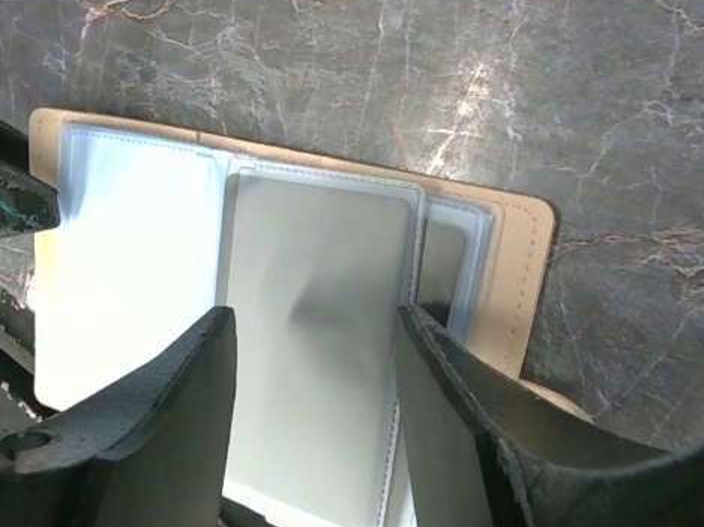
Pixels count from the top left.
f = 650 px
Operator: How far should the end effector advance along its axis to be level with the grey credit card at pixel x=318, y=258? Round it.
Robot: 0.02 m in the pointing direction.
